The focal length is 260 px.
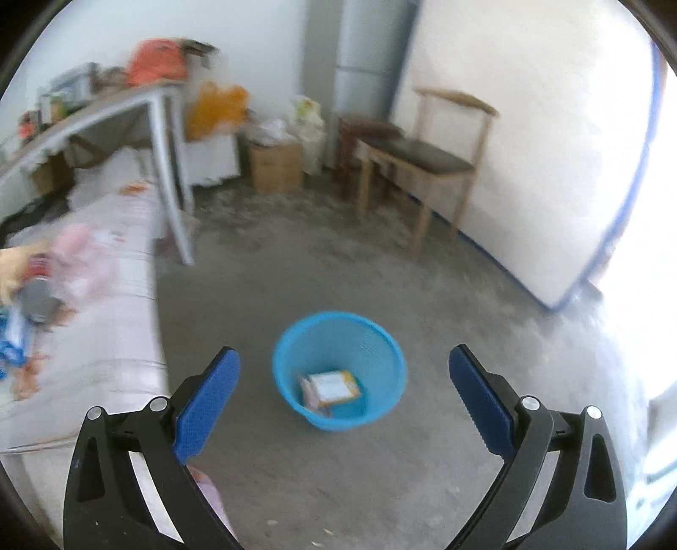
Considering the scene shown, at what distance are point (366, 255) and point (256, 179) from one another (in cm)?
74.2

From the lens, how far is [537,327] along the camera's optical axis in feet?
2.75

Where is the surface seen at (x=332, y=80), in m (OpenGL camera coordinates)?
(-0.081, 1.190, -1.233)

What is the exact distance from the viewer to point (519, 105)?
0.72 m

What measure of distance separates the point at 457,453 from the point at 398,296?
555mm

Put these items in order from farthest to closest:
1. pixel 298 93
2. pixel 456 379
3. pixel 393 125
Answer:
pixel 298 93 → pixel 393 125 → pixel 456 379

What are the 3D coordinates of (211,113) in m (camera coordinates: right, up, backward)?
(-0.803, 0.989, -1.176)

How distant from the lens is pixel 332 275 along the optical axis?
94.6 cm

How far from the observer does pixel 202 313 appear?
0.76 metres

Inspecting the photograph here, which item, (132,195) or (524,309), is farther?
(524,309)

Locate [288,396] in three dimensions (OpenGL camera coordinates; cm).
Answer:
(-10.1, -20.4, -41.6)

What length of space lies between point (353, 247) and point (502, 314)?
0.66m

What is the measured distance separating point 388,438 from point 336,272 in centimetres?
60.0

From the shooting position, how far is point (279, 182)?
52.55 inches

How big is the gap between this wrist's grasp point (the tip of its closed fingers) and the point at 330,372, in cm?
54.8

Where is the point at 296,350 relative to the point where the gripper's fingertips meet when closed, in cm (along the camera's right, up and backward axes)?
(-10.7, -11.6, -40.7)

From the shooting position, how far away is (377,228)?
3.928 ft

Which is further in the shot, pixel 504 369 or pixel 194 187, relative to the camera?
pixel 194 187

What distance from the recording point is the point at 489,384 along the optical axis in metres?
0.08

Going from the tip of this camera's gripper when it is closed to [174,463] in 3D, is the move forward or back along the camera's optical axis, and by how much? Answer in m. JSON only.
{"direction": "back", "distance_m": 0.086}

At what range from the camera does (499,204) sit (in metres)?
0.99

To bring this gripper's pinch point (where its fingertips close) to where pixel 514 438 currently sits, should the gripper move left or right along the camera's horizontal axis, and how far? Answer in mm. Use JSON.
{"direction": "right", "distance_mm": 50}

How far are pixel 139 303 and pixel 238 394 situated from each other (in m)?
0.44

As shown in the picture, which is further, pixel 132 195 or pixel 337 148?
pixel 337 148

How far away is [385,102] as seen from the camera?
55.15 inches

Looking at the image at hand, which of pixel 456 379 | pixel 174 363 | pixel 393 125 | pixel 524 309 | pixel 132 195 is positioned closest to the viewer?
pixel 456 379

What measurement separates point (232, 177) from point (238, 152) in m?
0.16
